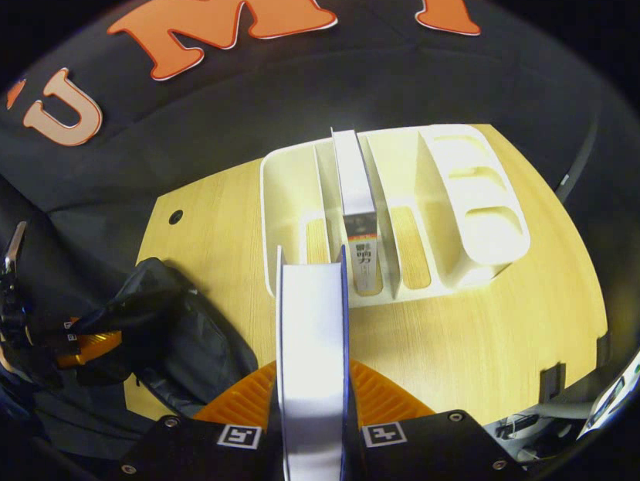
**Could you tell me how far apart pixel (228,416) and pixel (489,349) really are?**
0.387 m.

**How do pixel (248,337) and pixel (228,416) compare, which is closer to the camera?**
Pixel (228,416).

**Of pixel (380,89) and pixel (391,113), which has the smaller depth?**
Pixel (380,89).

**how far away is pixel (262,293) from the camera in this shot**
0.440 m.

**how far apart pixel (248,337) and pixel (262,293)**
0.097 m.

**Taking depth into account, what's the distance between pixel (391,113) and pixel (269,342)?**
0.610 m.

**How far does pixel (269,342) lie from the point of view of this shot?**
0.388 m.

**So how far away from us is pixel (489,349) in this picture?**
0.284 m.

